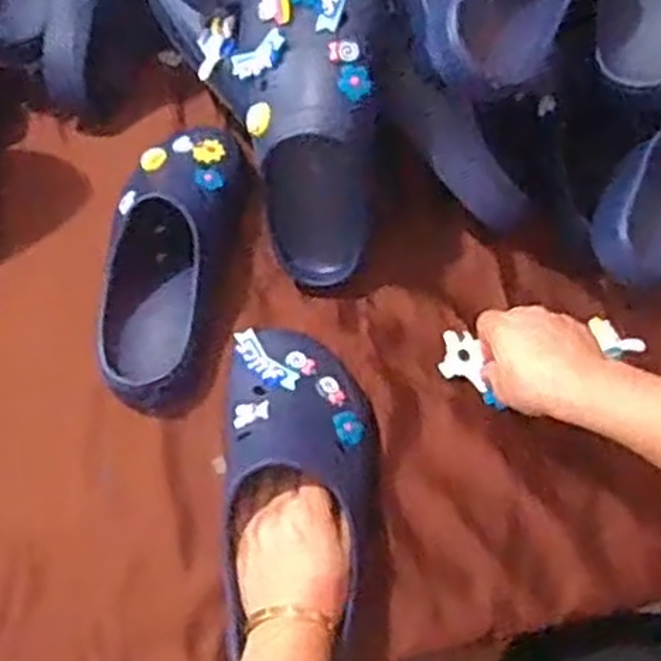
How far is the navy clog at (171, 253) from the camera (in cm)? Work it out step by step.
Edges: (201, 127), (130, 408)
Actual size: about 24.3 cm
Size in pixels = sqrt((201 - 130)^2 + (408 - 127)^2) = 290 px
Focal length: about 870 px
Distance = focal length * actual size / size in pixels = 870 * 24.3 / 290 = 72.9 cm
